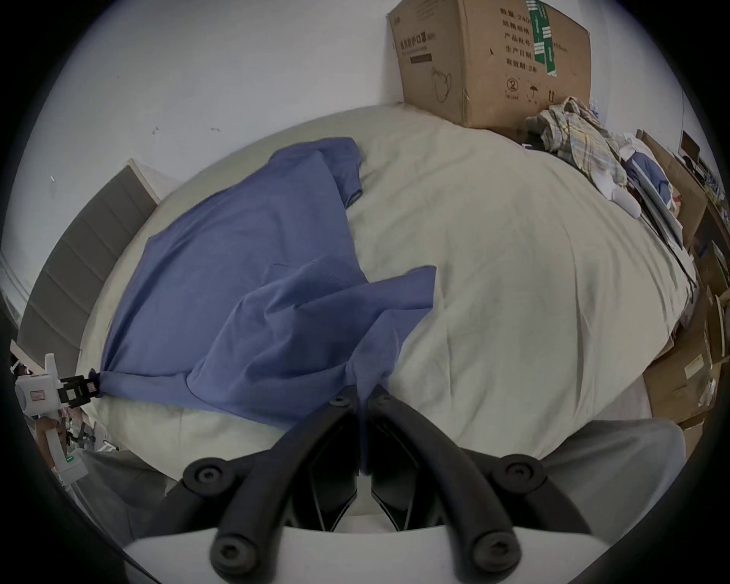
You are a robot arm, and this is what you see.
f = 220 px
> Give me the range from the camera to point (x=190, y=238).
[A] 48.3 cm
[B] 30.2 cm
B
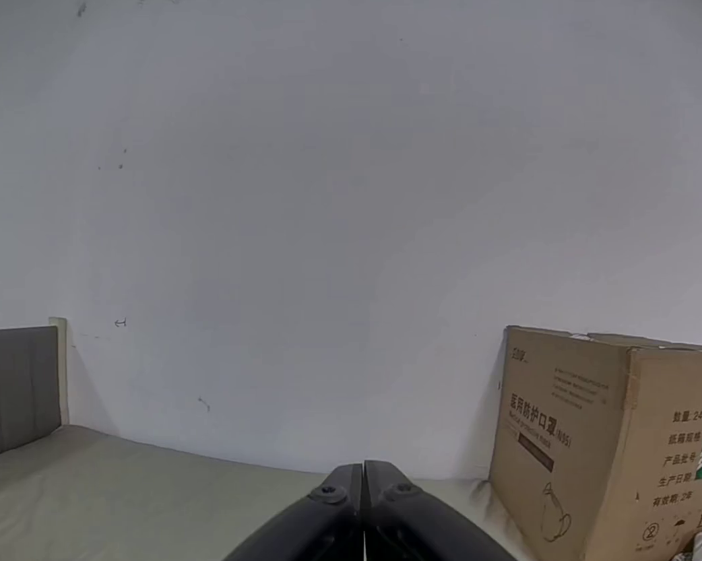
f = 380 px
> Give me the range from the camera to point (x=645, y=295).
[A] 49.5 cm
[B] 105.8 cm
B
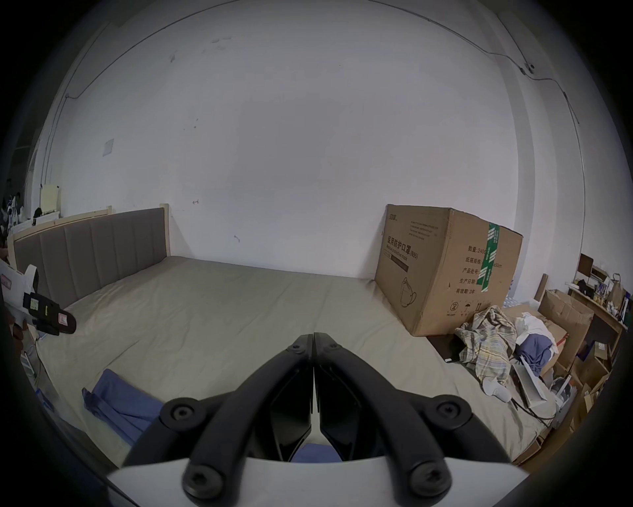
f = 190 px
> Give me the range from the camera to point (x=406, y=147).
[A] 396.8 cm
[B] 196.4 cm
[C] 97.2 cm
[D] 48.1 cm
C
